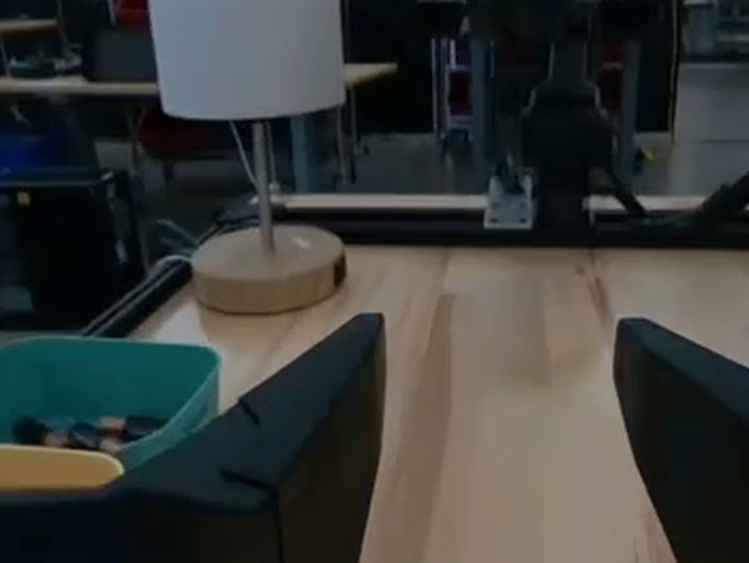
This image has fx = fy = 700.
How big is the gap between the gripper tips and the teal tray located at 67,394?
=> 42.0 cm
